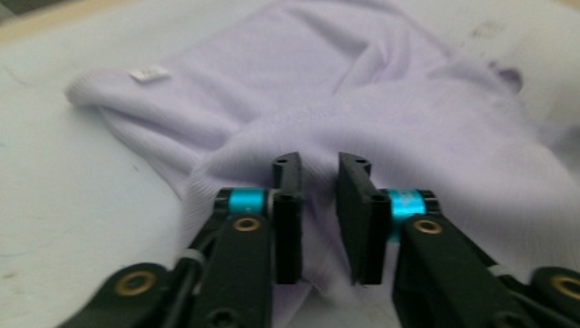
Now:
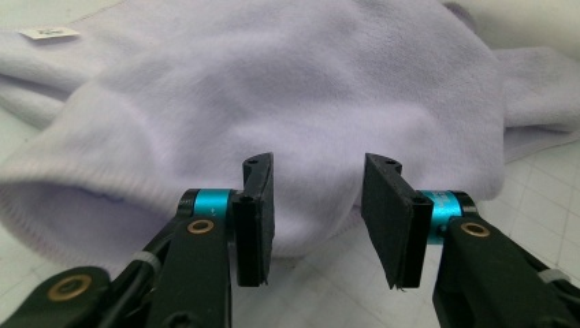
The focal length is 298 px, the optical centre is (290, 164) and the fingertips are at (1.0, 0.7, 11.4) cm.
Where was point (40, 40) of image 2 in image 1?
[144, 81]
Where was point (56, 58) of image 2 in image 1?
[159, 98]
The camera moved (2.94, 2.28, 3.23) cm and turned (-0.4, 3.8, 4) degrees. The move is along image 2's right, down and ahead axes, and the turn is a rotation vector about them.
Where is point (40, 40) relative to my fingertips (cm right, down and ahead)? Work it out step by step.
Same point in image 1: (144, 81)
Lens distortion: small
With the camera's turn undone = (144, 81) rotated by (0.4, -3.8, -4) degrees = (113, 87)
Parallax in x = 113 − 40 = 73 px
Pixels from centre = 113 − 290 = -177 px
Depth = (focal length × move right − pixels from centre × move ahead) / parallax = (298 × 2.94 − (-177) × 3.23) / 73 = (876.12 − (-571.71)) / 73 = 1447.83 / 73 = 19.8 cm
Right of the camera ≈ -16.8 cm
Down from the camera ≈ -8.4 cm
Offset = (right, down, depth) − fingertips = (-16.8, -8.4, 19.8) − (1.0, 0.7, 11.4) = (-17.8, -9.1, 8.4) cm
Between the fingers? no
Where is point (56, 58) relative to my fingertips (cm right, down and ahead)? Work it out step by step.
Same point in image 1: (159, 98)
Lens distortion: small
With the camera's turn undone = (159, 98) rotated by (0.4, -3.8, -4) degrees = (130, 104)
Parallax in x = 130 − 56 = 74 px
Pixels from centre = 130 − 290 = -160 px
Depth = (focal length × move right − pixels from centre × move ahead) / parallax = (298 × 2.94 − (-160) × 3.23) / 74 = (876.12 − (-516.8)) / 74 = 1392.92 / 74 = 18.8 cm
Right of the camera ≈ -14.9 cm
Down from the camera ≈ -6.8 cm
Offset = (right, down, depth) − fingertips = (-14.9, -6.8, 18.8) − (1.0, 0.7, 11.4) = (-15.9, -7.5, 7.4) cm
Between the fingers? no
